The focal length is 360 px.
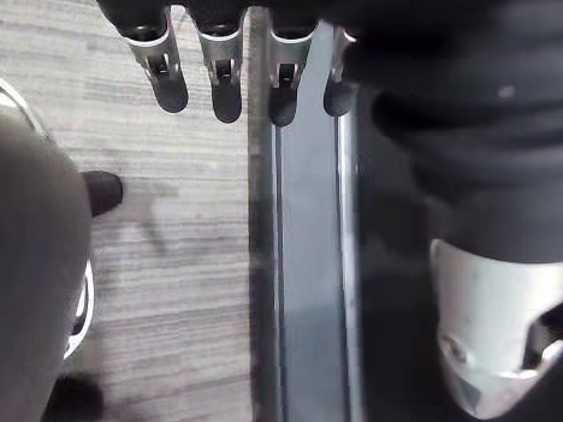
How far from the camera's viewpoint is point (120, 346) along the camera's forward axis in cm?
55.9

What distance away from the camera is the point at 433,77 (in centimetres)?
6.1

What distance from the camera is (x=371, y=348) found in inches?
22.40

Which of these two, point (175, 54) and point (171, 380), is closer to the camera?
point (175, 54)

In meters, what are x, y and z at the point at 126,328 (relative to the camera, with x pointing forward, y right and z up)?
(0.561, -0.238, -0.182)

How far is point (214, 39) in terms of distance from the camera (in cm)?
12.0

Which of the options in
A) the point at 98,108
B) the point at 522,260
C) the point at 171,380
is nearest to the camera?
the point at 522,260

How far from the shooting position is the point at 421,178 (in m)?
0.081

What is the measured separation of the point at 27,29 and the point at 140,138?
21.2cm

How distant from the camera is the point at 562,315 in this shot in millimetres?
87

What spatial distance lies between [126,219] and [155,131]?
144 mm

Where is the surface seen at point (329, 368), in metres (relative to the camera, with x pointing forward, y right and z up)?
(0.557, 0.071, -0.236)

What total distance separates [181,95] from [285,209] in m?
0.381

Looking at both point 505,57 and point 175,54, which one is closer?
point 505,57

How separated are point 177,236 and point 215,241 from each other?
6.3cm

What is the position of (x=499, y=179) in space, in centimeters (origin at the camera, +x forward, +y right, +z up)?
(6.8, 4.0, 0.6)

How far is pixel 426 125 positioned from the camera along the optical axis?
7.1 cm

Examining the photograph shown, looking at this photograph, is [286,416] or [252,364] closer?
[286,416]

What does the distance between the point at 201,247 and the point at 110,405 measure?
0.276m

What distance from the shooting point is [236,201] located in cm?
62.1

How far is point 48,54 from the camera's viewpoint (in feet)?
1.693

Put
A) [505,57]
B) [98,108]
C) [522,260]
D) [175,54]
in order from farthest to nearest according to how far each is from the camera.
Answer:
1. [98,108]
2. [175,54]
3. [522,260]
4. [505,57]

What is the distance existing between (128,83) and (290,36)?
0.519m
